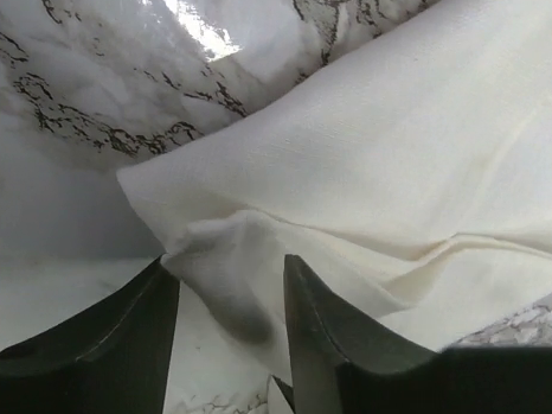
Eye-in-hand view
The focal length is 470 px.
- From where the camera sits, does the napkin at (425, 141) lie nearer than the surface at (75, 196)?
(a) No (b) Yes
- (a)
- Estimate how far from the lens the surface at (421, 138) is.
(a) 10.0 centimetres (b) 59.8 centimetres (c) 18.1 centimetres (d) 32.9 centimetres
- (c)
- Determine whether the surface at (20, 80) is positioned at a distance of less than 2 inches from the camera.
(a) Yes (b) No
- (b)
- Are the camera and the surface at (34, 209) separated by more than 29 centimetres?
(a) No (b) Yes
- (a)
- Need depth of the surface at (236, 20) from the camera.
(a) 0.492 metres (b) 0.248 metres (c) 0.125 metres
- (c)
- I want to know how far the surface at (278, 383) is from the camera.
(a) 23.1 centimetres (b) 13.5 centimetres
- (a)
